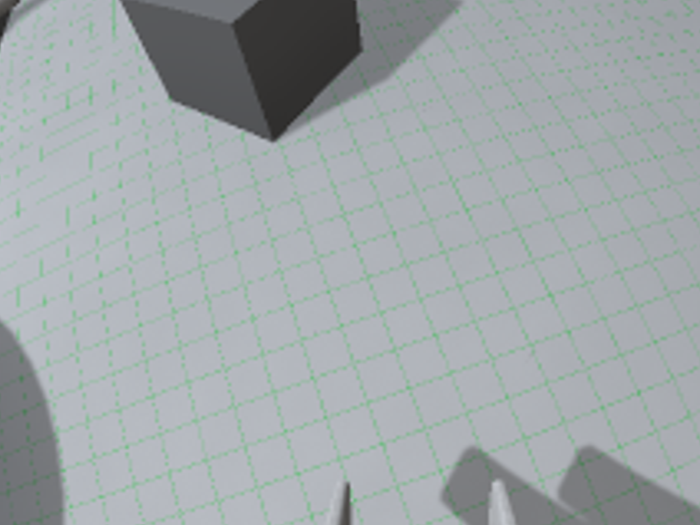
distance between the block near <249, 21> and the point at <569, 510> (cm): 15
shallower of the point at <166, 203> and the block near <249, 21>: block near <249, 21>
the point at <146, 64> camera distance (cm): 23
